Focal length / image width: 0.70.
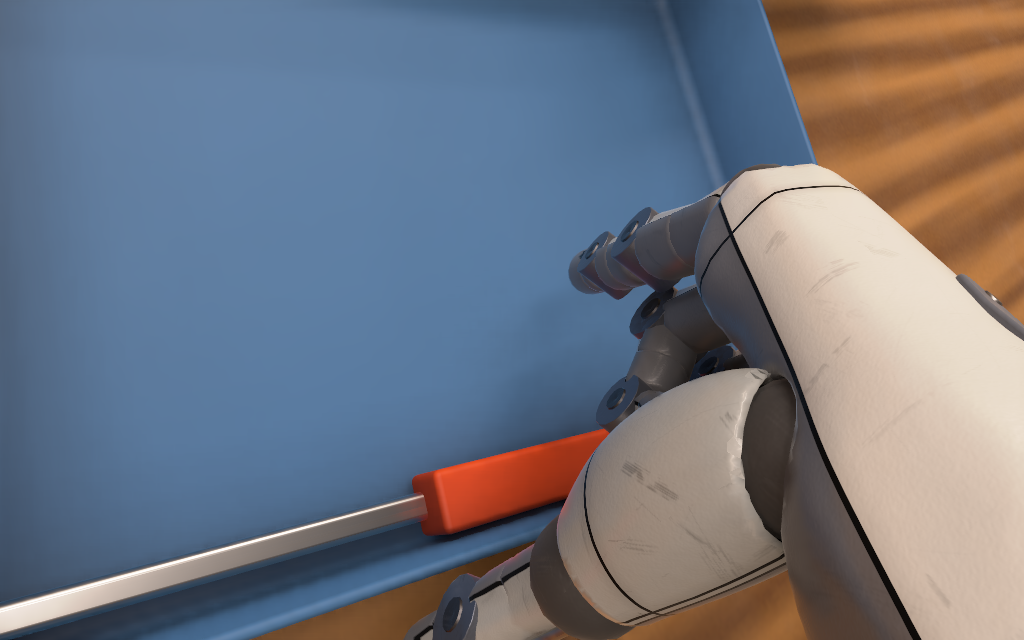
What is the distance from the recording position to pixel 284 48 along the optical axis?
9.31 inches

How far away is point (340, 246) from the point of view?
22.7 centimetres

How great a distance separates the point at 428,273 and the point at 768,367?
154 mm

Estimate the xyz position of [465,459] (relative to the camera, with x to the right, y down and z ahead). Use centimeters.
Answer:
(-1.5, 4.4, 22.9)

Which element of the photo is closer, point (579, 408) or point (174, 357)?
point (174, 357)

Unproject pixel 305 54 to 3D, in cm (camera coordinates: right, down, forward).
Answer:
(-6.8, -8.8, 24.0)

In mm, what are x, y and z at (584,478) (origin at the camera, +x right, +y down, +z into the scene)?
(11, 25, 115)

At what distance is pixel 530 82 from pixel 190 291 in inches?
6.23

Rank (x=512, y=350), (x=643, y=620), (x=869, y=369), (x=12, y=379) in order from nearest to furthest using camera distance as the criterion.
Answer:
(x=869, y=369) < (x=643, y=620) < (x=12, y=379) < (x=512, y=350)

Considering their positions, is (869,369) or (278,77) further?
(278,77)

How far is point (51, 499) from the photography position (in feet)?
0.559

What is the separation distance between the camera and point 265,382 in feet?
0.668

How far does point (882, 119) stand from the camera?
1.446 ft

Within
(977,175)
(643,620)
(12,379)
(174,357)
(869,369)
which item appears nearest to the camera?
(869,369)

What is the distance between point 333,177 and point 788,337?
0.171m

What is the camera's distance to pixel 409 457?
0.720 ft

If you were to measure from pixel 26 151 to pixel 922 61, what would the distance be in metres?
0.525

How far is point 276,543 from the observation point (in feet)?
0.606

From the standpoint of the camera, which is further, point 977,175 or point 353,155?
point 977,175

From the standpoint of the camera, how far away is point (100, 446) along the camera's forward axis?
0.179 meters

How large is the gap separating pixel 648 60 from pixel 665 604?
0.919 feet

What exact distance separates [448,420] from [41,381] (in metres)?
0.110

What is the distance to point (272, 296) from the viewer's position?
0.693 ft
